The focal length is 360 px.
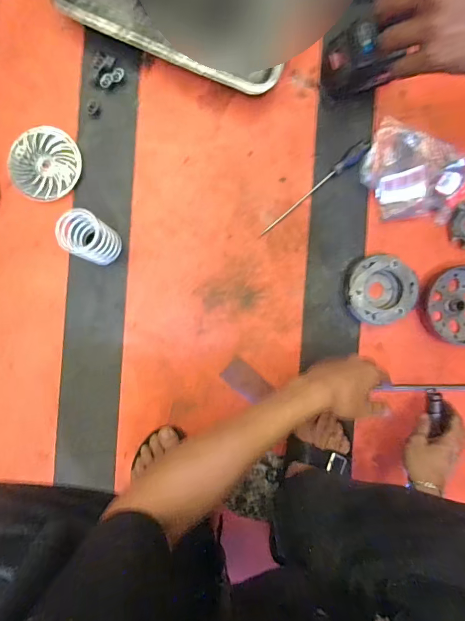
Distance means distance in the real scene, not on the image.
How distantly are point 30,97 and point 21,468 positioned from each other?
2.050ft

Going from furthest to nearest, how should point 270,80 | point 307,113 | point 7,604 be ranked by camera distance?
point 307,113, point 270,80, point 7,604

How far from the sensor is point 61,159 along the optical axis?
602mm

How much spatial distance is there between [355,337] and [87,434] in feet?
1.58

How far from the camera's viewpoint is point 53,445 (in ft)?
2.03

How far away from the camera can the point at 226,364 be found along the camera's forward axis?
0.63m

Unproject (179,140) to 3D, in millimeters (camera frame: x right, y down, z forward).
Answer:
(-89, -289, 617)

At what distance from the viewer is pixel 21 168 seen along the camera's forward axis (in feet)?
1.97

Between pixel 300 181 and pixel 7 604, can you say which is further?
pixel 300 181

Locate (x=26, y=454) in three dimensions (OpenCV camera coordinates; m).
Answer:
(-0.352, 0.245, 0.619)

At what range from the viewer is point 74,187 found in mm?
610

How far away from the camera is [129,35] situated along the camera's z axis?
0.58 metres

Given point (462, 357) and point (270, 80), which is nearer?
point (270, 80)

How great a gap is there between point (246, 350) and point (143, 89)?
0.48 metres

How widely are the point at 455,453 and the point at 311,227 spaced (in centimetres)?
41.0

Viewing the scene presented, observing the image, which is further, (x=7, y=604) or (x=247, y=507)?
(x=247, y=507)

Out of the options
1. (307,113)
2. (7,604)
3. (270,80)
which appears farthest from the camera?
(307,113)

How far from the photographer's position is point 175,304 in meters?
0.62

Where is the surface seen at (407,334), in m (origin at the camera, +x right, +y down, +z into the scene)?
(0.301, 0.041, 0.625)

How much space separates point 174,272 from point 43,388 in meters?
0.30

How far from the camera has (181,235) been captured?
623mm

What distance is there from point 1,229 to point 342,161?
0.59 metres

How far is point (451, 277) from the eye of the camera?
0.64 meters
